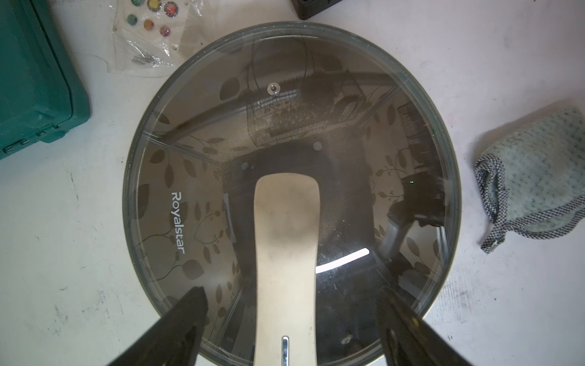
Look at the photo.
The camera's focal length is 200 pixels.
Input: Tell me the sideways distance I'd have to cover to line up with the cloth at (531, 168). Give it in centimeters. Answer in JSON. Use signs: + is right.
Output: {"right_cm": 31.5}
Input: How far does the camera sit from the cloth, in centimeters? Answer in JSON.
Output: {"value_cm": 26.8}
